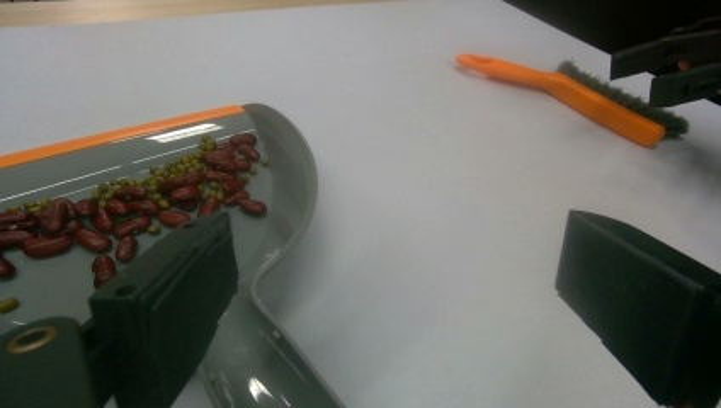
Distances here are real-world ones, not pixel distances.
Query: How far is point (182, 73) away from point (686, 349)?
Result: 311 millimeters
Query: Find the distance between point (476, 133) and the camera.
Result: 301 millimeters
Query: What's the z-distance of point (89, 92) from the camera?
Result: 242 millimeters
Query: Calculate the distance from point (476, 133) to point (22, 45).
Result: 341 millimeters
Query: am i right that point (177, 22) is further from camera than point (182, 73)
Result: yes
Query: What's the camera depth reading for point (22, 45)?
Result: 260 millimeters
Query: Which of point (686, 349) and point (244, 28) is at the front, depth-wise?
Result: point (686, 349)
